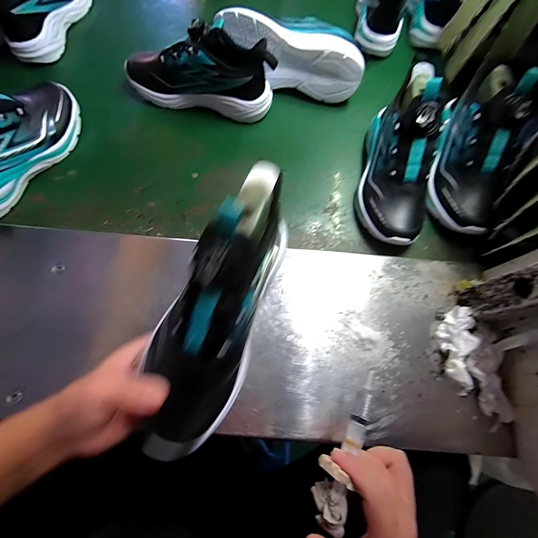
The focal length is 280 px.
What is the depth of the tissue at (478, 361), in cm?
33.5
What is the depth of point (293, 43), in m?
0.442
